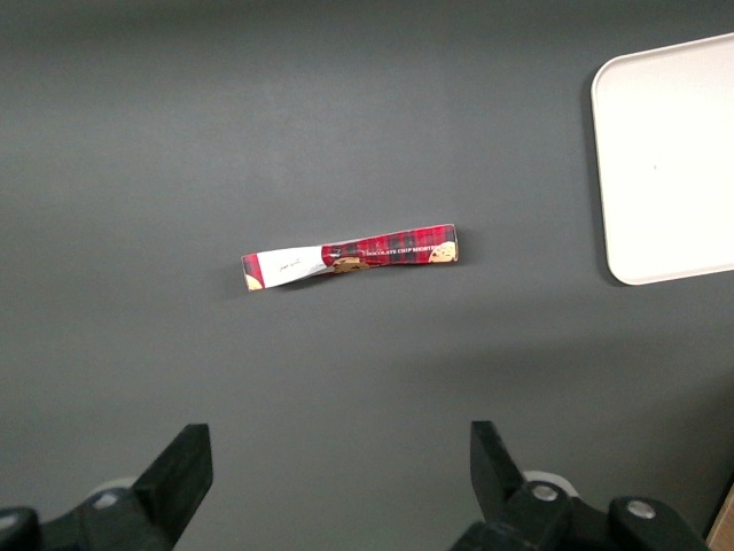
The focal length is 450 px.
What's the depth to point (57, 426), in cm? Its depth is about 62 cm.
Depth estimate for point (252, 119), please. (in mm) I'd estimate 542 mm.
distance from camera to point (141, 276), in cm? Somewhere near 58 cm.
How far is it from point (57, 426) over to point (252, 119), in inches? It comes to 20 in.
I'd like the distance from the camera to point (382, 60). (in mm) Somewhere near 523 mm.
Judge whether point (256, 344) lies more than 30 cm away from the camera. yep
